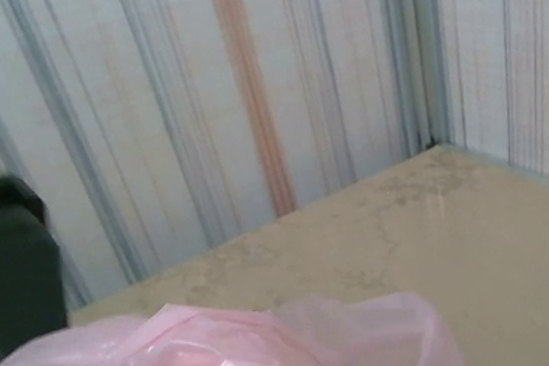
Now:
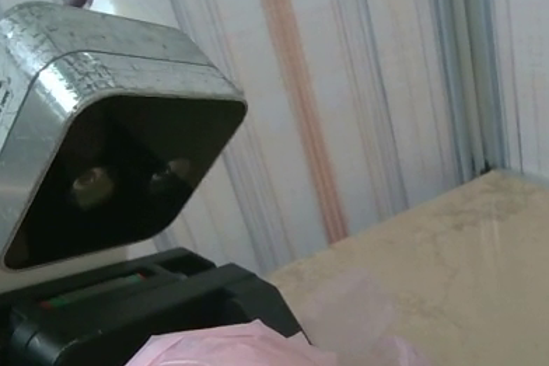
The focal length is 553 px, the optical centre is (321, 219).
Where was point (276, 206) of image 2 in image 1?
[223, 181]
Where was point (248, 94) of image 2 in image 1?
[193, 67]
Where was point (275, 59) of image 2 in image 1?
[220, 32]
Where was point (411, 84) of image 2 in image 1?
[358, 59]
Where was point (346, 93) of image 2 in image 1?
[293, 67]
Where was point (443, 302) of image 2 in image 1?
[382, 274]
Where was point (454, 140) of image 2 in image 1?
[401, 116]
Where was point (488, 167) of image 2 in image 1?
[433, 142]
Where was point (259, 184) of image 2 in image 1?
[206, 158]
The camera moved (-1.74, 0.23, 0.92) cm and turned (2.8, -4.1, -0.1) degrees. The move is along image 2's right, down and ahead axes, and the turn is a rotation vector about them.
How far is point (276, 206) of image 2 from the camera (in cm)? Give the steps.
In image 1: (223, 181)
Lens distortion: small
Corrected for the turn = (223, 181) rotated by (-2.8, 4.1, 0.1) degrees = (264, 208)
Shift in x = 264 - 276 = -12 px
Pixels from centre = 264 - 321 = -57 px
Depth = (focal length * move right - pixels from centre * move ahead) / shift = (553 * (-1.74) - (-57) * 0.92) / (-12) = (-962.22 - (-52.44)) / (-12) = -909.78 / (-12) = 75.8 cm
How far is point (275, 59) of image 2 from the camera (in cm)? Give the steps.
In image 1: (220, 32)
Lens distortion: small
Corrected for the turn = (220, 32) rotated by (-2.8, 4.1, 0.1) degrees = (262, 63)
Shift in x = 262 - 275 = -13 px
Pixels from centre = 262 - 321 = -59 px
Depth = (focal length * move right - pixels from centre * move ahead) / shift = (553 * (-1.74) - (-59) * 0.92) / (-13) = (-962.22 - (-54.28)) / (-13) = -907.94 / (-13) = 69.8 cm
